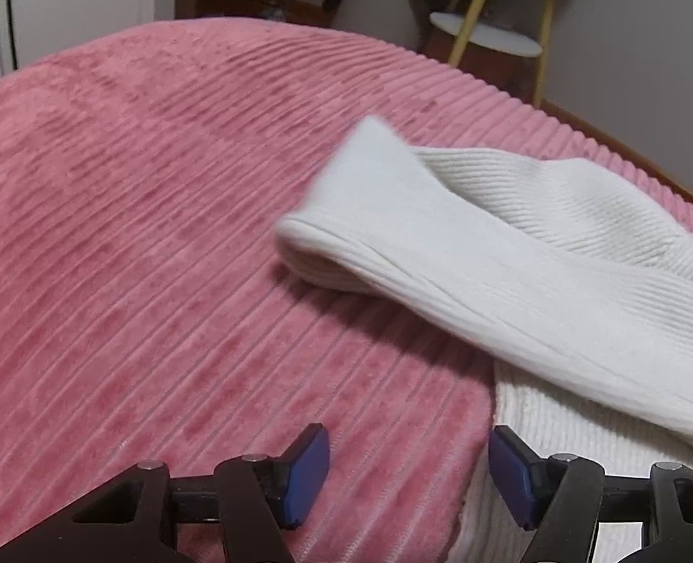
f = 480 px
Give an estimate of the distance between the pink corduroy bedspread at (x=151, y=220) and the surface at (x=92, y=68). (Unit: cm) 24.4 cm
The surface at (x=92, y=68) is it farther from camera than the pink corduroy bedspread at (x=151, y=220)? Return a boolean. True
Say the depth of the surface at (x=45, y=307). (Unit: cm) 18.2 cm
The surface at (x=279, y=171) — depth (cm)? 25.7 cm
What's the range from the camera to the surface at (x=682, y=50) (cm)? 114.5 cm
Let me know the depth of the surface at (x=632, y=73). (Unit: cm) 131.4 cm
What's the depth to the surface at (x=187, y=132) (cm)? 27.7 cm
